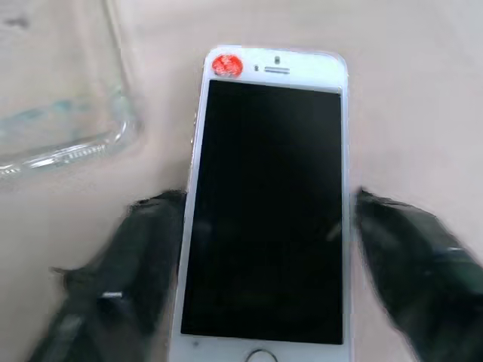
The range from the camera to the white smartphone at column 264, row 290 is 9 centimetres.
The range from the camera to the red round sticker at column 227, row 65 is 11 centimetres.
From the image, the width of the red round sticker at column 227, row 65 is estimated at 1 centimetre.
